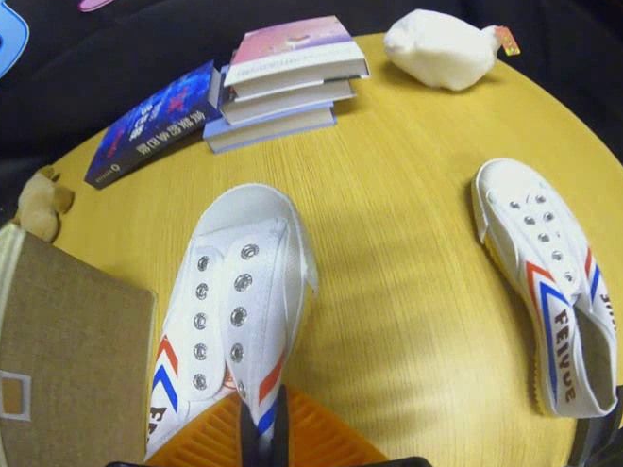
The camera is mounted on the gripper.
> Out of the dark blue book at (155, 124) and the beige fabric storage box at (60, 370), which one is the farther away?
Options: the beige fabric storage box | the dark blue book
the dark blue book
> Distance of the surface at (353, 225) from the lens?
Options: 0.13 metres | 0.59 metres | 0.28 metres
0.28 metres
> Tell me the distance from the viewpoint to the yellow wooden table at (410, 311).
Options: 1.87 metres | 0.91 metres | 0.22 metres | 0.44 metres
0.22 metres
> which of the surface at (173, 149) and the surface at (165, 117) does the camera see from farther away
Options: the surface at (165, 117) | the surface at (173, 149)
the surface at (173, 149)
